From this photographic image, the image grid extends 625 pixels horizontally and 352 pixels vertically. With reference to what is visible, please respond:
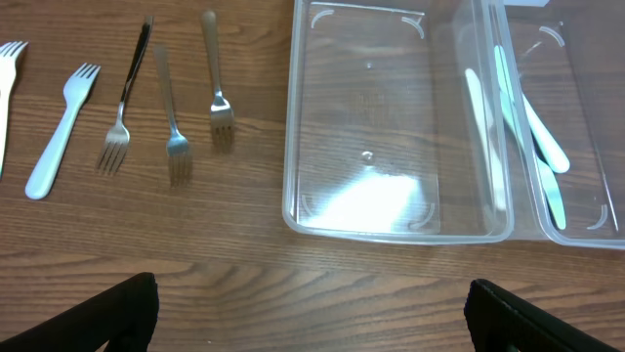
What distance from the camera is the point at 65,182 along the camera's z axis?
321mm

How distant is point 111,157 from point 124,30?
0.160m

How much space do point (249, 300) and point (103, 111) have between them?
0.844ft

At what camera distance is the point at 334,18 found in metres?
0.403

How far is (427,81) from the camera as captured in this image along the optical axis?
390 mm

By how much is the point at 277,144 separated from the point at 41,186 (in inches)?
9.46

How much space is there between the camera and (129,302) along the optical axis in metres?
0.080

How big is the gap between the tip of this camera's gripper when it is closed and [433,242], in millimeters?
178

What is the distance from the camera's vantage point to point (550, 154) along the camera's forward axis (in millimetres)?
365

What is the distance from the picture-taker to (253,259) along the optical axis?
317 millimetres

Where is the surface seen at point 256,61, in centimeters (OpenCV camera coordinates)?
(-6.8, -13.8, 37.8)

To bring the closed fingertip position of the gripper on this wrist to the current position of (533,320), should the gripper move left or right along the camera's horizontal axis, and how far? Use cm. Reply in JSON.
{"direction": "right", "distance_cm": 4.9}

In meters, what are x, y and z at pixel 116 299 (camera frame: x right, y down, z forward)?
(-0.047, 0.030, 0.076)

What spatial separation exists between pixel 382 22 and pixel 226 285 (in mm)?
365

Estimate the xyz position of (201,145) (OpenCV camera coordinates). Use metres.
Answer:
(-0.122, -0.034, 0.344)

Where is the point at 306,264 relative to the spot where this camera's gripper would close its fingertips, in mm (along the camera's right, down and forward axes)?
(-7, 55, 225)

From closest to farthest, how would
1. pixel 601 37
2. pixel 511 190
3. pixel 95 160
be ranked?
pixel 511 190, pixel 95 160, pixel 601 37

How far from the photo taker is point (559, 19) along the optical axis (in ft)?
1.409

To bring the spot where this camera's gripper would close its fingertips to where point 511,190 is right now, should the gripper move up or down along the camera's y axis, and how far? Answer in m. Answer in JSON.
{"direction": "up", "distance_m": 0.023}

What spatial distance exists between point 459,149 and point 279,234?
0.751 ft

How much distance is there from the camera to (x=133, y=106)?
349 mm

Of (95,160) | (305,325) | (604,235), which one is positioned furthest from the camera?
(604,235)

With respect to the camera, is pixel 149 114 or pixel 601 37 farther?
pixel 601 37

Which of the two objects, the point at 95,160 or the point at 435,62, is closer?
the point at 95,160

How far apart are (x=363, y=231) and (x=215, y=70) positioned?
0.249 meters

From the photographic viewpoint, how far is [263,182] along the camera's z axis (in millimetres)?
339
